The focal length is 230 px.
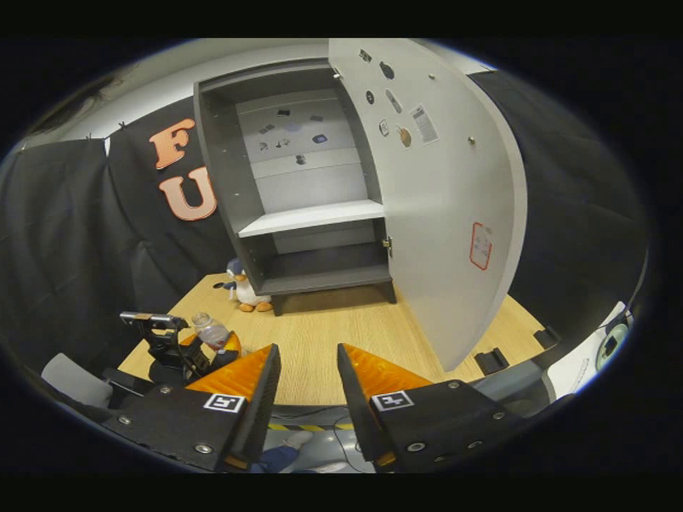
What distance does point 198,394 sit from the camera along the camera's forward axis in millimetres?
64

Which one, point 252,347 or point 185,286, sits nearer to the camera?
point 252,347

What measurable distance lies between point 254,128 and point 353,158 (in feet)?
1.40

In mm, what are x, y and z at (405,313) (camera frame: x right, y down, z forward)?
(194, 192, 637)

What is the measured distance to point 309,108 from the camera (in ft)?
2.35

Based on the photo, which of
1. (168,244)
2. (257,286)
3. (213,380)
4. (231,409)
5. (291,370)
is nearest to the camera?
(231,409)

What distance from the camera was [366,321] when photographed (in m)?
0.63

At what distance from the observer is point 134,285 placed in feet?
2.88

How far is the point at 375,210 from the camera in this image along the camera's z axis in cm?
62.8

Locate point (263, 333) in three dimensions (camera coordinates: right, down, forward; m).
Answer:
(-0.225, 0.264, 0.606)

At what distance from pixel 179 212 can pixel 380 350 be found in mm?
1164

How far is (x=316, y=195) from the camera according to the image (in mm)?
885

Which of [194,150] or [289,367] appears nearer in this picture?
[289,367]

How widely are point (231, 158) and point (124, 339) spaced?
4.380 feet

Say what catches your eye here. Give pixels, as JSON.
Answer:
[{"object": "open cabinet door", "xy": [453, 212]}]

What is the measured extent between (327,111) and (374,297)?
827mm

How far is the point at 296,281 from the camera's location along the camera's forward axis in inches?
28.82

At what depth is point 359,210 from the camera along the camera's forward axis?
2.137 ft
